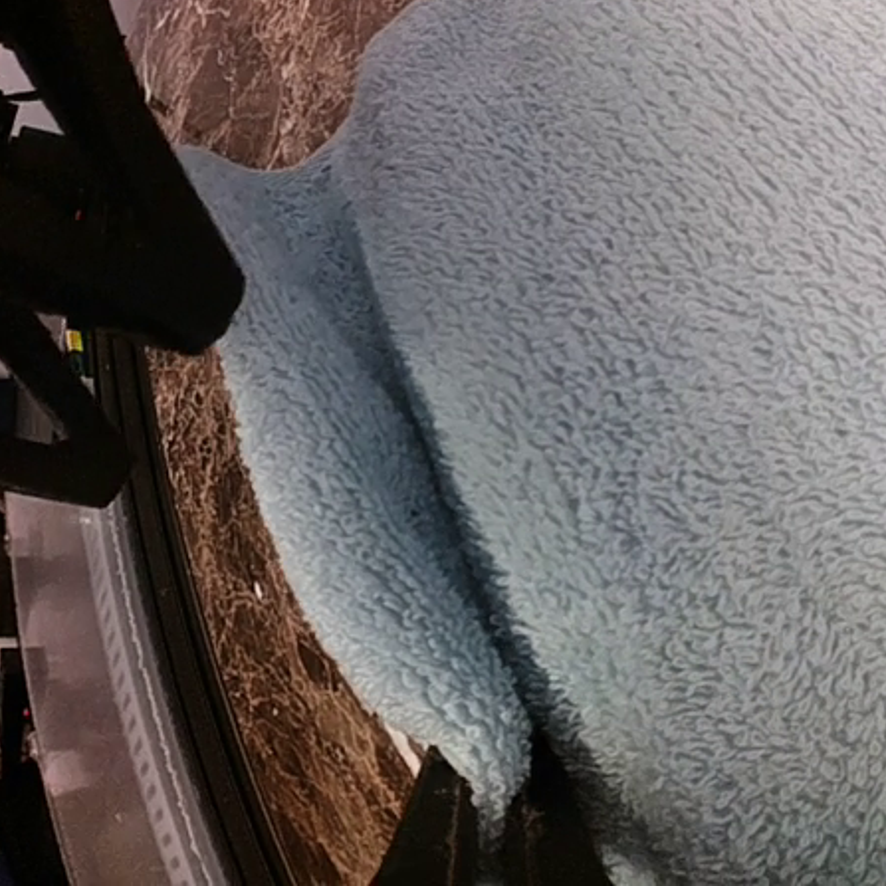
how much sideways and how much vertical for the gripper to target the light blue towel at <700, 252>
Report lengths in cm. Right: 2.6 cm, then up: 7.1 cm
How far does the arm still need to advance before the fingertips are even with the light blue towel at <700, 252>? Report lengths in cm. Roughly 1.8 cm
